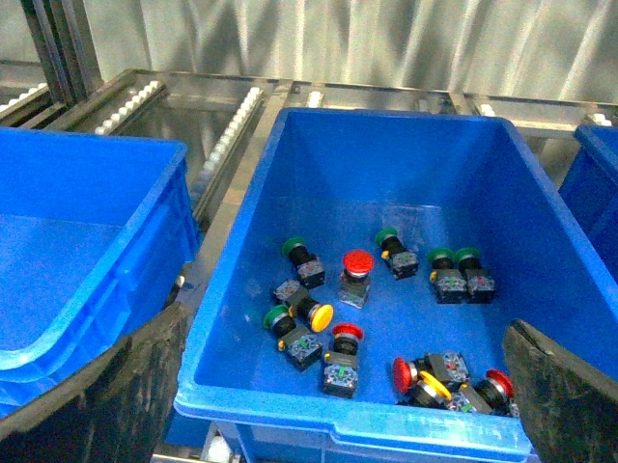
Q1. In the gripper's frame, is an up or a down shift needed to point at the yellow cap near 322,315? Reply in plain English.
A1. Go down.

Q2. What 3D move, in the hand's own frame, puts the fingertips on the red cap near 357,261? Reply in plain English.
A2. Shift 5.7cm right, 22.1cm down and 35.5cm forward.

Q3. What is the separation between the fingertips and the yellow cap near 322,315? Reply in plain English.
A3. Distance is 37.7cm.

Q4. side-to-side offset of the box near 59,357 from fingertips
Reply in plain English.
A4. About 20.1cm left, I think.

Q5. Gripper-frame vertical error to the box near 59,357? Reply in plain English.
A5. It's 15.8cm down.

